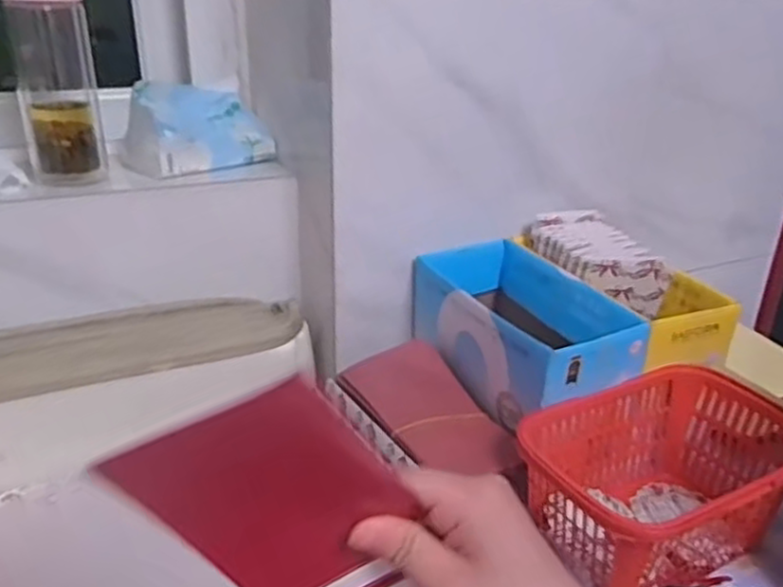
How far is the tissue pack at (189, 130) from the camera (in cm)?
73.9
